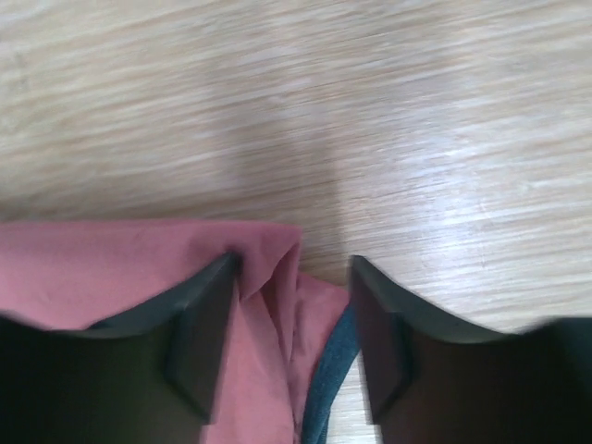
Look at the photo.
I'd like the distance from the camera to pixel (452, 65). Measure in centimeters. Roughly 15.9cm from the viewpoint.
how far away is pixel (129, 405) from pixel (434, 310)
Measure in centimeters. About 7.1cm apart.
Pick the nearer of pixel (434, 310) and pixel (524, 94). Pixel (434, 310).
